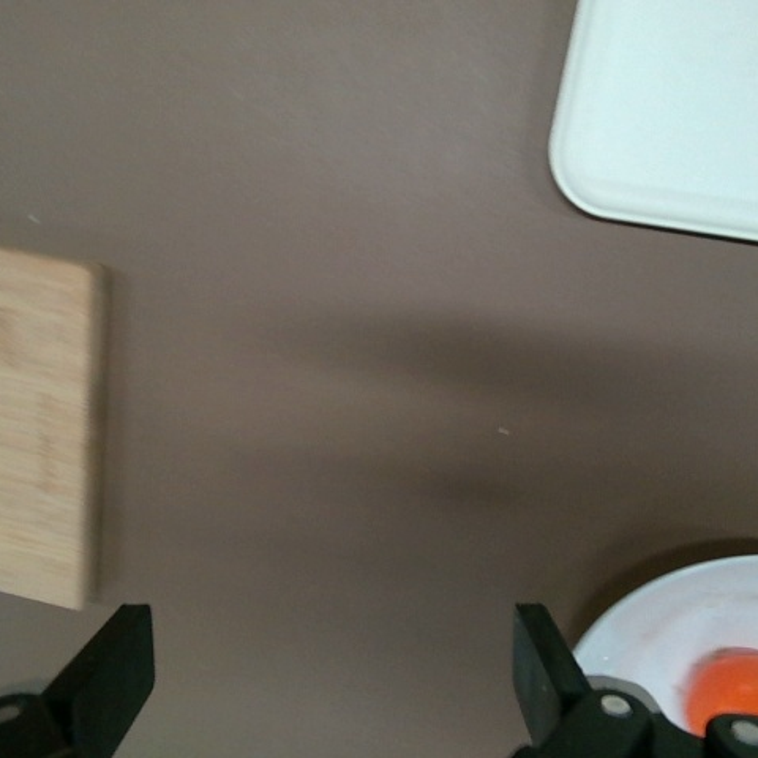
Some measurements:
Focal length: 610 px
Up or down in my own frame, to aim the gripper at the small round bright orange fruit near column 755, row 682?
Down.
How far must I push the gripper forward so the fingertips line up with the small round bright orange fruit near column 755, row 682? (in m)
0.183 metres.
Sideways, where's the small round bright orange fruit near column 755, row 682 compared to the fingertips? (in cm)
23.5 centimetres right.
